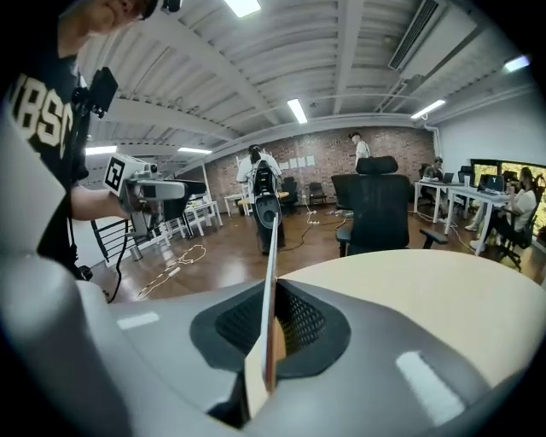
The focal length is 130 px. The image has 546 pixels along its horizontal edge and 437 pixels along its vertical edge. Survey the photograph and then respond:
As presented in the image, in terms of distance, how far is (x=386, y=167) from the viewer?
30.71 inches

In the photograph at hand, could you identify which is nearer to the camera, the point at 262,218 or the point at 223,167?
the point at 262,218

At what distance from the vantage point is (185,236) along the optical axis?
301.2 cm

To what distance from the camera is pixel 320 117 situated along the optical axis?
2.729 metres

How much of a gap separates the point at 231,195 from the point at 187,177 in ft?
8.985

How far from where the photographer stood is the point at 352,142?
3.080 meters

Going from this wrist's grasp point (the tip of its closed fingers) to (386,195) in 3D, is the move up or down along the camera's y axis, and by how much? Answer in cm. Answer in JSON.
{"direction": "up", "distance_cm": 22.2}

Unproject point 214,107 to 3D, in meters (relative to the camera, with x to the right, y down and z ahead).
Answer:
(-1.351, -2.419, 2.156)

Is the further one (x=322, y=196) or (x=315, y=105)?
(x=322, y=196)

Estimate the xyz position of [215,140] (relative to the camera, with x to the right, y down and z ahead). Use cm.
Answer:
(-210.5, -270.0, 383.1)

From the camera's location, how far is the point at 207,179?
4951 millimetres

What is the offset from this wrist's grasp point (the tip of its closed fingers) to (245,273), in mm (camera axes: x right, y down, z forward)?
(-360, 601, 1331)

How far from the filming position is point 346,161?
328.1cm

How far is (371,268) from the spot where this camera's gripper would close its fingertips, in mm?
308

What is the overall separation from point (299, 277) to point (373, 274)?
0.181 m

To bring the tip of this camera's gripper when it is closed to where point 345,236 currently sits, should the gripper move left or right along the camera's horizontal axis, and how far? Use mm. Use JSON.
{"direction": "right", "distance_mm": 378}

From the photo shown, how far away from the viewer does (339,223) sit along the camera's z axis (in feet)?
7.647

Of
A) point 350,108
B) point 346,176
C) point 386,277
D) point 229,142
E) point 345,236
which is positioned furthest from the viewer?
point 229,142

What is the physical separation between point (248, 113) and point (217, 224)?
126.24 inches

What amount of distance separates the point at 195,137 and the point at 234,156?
148.5 cm

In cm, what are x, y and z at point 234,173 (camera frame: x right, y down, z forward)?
(-155.6, -165.4, 450.6)

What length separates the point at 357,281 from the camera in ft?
0.815

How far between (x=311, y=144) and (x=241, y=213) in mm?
3173

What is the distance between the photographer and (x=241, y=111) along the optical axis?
2563 millimetres

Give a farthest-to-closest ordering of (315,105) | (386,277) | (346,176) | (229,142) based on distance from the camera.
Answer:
1. (229,142)
2. (315,105)
3. (346,176)
4. (386,277)

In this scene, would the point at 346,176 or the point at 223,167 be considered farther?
the point at 223,167

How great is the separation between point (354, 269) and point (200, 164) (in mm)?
5962
